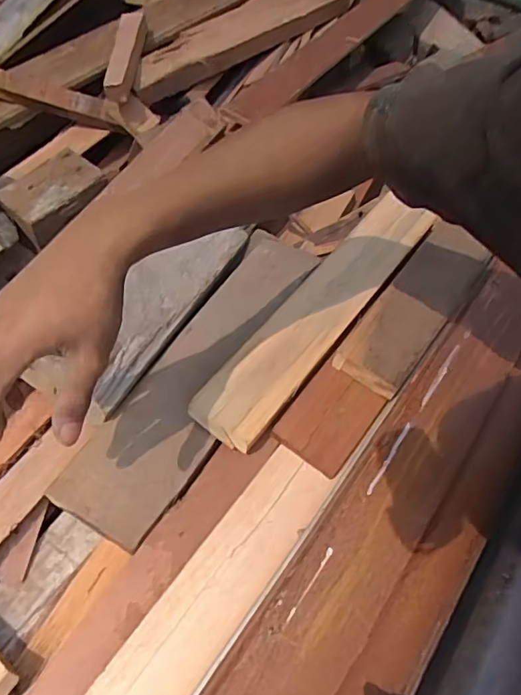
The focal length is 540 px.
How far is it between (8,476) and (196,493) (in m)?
0.19

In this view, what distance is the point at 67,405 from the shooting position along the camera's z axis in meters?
0.34

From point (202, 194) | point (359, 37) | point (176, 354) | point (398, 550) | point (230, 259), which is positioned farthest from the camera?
point (359, 37)

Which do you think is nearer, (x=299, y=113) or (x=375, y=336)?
(x=299, y=113)

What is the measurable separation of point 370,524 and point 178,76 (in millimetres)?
691

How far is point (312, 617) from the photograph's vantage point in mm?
412

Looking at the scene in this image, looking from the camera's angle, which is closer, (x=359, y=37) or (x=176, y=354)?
(x=176, y=354)

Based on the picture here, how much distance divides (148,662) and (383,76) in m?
1.02

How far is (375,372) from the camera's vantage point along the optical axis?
55.1 cm

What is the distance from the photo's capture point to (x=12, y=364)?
1.053 feet

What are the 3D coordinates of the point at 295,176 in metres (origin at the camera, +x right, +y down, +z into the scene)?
(0.026, -0.124, 0.395)

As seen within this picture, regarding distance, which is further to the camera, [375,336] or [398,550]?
[375,336]

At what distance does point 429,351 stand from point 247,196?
29.2 cm

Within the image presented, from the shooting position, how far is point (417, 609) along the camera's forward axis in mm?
434

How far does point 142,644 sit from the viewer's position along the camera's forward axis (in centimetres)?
43.0

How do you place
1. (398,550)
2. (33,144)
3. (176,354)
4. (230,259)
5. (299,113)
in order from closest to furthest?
(299,113) < (398,550) < (176,354) < (230,259) < (33,144)

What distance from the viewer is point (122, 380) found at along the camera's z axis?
1.815 ft

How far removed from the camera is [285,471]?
52.9 centimetres

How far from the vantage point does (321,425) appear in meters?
0.55

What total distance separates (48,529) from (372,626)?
325 millimetres

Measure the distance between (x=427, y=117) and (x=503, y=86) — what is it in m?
0.05

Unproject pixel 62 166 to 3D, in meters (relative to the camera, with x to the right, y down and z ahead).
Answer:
(-0.249, -0.227, 0.679)

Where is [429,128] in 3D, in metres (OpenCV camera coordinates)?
(0.114, -0.148, 0.368)
